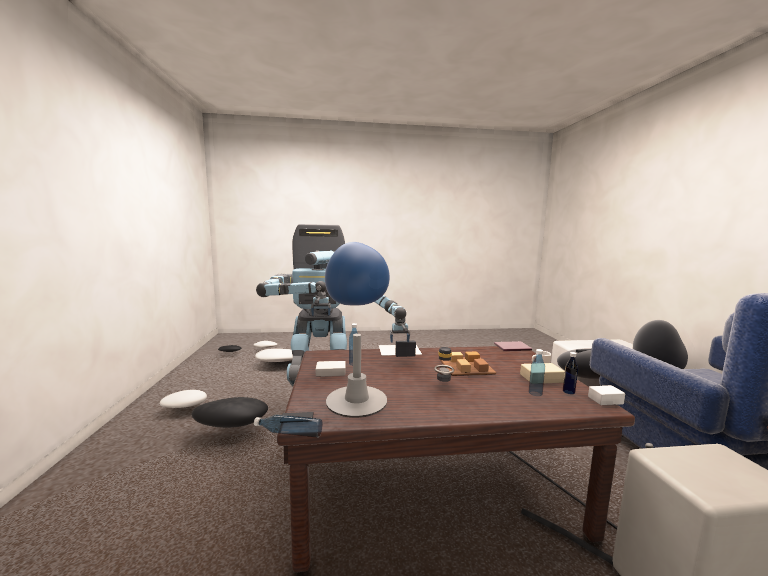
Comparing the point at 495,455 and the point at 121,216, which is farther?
the point at 121,216

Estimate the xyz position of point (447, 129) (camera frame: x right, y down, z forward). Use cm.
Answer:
(93.9, -234.3, 489.9)

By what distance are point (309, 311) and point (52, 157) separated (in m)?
1.992

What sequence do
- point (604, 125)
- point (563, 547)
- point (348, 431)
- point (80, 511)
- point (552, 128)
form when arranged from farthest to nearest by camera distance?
1. point (552, 128)
2. point (604, 125)
3. point (80, 511)
4. point (563, 547)
5. point (348, 431)

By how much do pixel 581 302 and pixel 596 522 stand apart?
3402 mm

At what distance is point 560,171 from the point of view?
4926 millimetres

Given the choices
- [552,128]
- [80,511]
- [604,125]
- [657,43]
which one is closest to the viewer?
[80,511]

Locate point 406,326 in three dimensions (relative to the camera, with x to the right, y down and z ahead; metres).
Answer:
(0.141, 0.241, 2.072)

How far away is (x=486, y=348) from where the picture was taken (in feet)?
7.965

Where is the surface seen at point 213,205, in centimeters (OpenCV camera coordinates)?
(-241.7, -117.0, 469.9)

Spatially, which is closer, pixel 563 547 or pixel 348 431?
pixel 348 431

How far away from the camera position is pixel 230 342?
15.094ft

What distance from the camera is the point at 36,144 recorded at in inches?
81.55

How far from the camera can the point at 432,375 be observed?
1949mm

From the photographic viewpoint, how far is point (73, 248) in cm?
235.3

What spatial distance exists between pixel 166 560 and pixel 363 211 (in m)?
4.233

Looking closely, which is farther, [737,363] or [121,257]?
[121,257]

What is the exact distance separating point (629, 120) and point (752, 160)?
143.6 cm

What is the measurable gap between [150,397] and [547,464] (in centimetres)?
338.0

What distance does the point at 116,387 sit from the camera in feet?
9.168

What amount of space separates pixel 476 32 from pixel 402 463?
10.707 ft

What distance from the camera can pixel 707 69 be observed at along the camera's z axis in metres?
2.931

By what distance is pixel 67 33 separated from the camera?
2.305m
